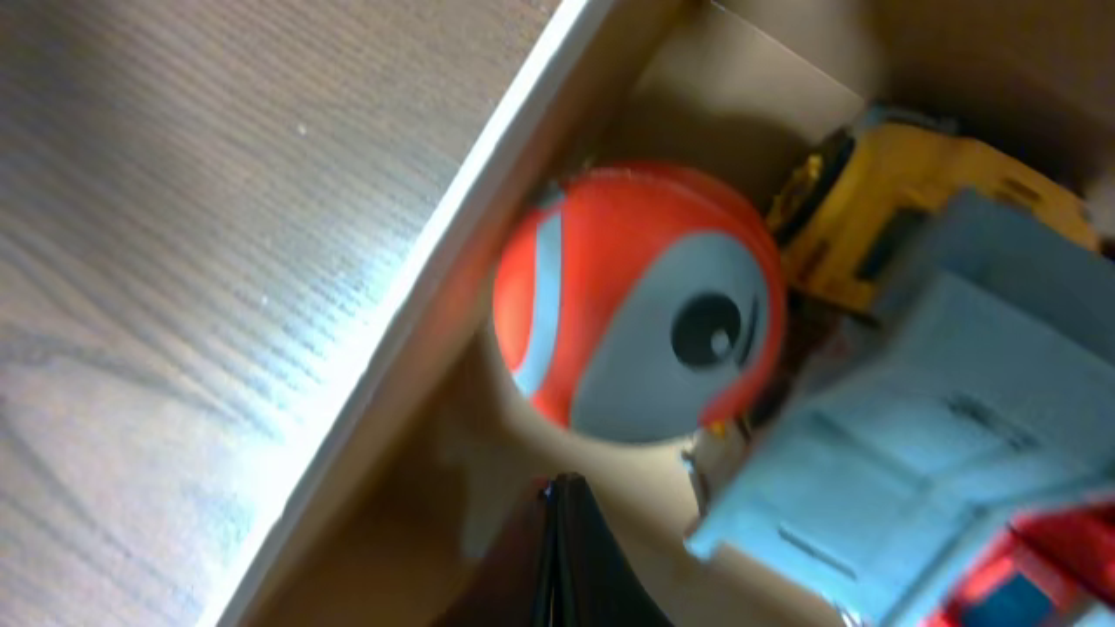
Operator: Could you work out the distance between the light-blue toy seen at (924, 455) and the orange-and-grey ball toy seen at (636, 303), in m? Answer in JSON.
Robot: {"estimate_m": 0.057}
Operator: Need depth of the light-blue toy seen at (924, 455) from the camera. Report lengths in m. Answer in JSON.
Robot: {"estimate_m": 0.097}
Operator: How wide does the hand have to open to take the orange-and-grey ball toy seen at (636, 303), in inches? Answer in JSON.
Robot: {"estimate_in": 2.1}
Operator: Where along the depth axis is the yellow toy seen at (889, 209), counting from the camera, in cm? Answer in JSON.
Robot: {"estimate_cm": 11.0}
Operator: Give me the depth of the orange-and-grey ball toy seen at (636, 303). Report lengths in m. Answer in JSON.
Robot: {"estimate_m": 0.095}
